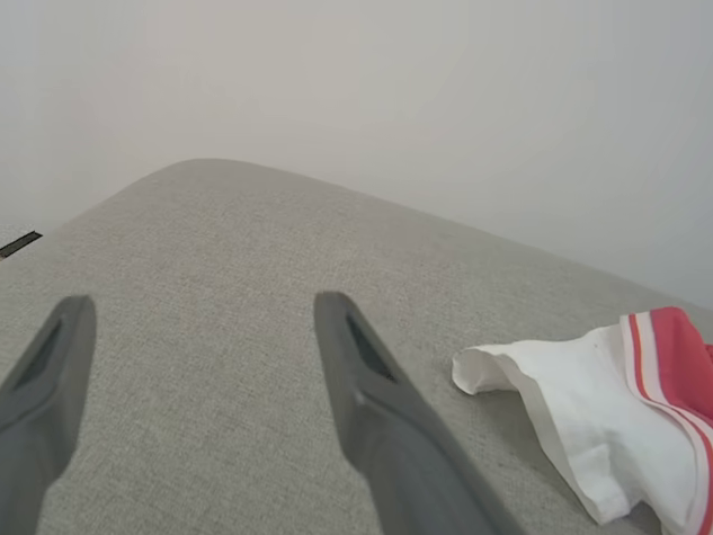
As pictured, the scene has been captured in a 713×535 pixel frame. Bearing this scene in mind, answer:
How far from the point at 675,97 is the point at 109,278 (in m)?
0.554

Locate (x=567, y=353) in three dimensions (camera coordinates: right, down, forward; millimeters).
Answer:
(100, 41, 311)

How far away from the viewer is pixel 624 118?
2.015ft

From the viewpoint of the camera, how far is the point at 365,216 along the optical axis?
46.9 cm

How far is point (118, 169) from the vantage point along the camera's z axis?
0.760 m

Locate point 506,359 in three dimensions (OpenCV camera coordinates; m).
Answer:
(0.068, 0.043, 0.292)

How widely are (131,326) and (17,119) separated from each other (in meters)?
0.638

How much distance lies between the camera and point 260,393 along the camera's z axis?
281mm

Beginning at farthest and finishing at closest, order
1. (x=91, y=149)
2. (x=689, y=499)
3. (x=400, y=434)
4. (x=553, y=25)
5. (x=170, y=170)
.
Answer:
1. (x=91, y=149)
2. (x=553, y=25)
3. (x=170, y=170)
4. (x=689, y=499)
5. (x=400, y=434)

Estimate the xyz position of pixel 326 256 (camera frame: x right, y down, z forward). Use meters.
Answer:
(-0.022, -0.008, 0.400)

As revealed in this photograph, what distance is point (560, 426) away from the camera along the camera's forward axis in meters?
0.275

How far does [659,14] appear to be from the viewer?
22.16 inches

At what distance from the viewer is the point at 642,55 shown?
58.2cm

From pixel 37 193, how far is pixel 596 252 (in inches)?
31.09

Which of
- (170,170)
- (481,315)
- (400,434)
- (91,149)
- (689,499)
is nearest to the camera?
(400,434)

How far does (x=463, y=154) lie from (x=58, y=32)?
0.551 meters

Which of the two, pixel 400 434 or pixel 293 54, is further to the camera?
pixel 293 54

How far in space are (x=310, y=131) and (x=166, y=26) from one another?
0.223 m

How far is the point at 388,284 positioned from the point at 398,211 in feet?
0.397

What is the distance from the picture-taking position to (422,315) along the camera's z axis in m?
0.365

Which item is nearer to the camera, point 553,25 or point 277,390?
point 277,390

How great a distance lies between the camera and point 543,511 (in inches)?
10.68

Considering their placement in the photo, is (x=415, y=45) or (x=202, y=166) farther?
(x=415, y=45)
